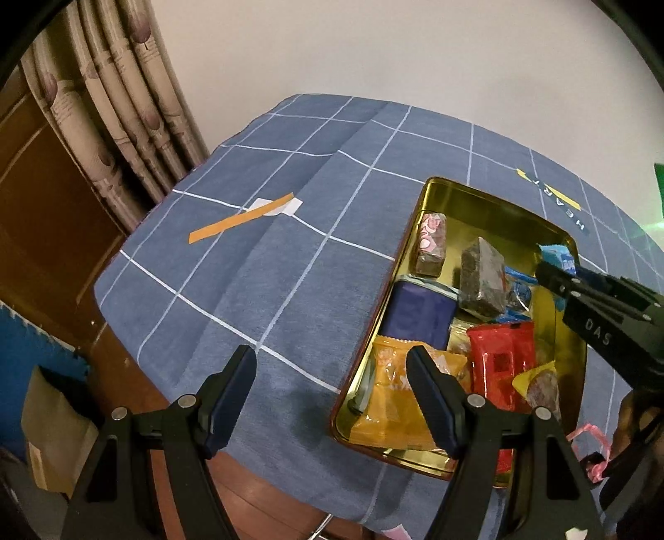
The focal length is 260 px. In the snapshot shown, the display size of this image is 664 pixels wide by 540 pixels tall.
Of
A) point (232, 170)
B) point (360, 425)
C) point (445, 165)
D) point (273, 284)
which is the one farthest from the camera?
point (232, 170)

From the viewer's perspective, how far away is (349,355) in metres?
0.19

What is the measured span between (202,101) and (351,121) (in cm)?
59.6

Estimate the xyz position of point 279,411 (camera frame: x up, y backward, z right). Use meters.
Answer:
(-0.096, -0.169, -0.038)

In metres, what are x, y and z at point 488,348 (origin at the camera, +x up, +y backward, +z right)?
(-0.045, -0.147, 0.108)

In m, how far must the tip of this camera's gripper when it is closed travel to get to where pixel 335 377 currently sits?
0.06

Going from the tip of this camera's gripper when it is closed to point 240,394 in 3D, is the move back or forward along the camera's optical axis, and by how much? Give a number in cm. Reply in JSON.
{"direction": "back", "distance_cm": 4.0}

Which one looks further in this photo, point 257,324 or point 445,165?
point 445,165

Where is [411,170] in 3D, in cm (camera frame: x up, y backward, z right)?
(14.4, -29.7, 10.4)

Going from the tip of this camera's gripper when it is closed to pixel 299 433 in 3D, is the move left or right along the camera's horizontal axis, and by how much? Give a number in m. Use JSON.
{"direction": "left", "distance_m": 0.022}

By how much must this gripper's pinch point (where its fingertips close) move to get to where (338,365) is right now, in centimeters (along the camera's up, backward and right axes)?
(-2.8, -5.7, 0.6)

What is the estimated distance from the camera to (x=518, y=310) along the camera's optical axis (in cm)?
17.7

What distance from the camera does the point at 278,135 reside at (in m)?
0.37

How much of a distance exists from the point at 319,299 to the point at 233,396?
0.448 feet

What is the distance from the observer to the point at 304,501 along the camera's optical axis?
0.14 metres

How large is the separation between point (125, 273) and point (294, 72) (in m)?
0.54

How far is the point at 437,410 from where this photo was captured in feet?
0.25

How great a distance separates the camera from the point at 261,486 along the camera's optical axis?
21.66 inches

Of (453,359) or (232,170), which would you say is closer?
(453,359)

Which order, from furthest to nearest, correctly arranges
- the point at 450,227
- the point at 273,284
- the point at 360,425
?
the point at 450,227, the point at 273,284, the point at 360,425

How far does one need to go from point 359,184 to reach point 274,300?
0.17 meters

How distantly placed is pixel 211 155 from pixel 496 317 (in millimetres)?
460

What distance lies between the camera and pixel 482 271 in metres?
0.18

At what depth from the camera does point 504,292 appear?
0.17 metres

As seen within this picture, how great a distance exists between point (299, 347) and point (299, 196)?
0.16 metres

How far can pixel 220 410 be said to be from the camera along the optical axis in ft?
0.23

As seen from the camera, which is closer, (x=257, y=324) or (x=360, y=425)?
(x=360, y=425)
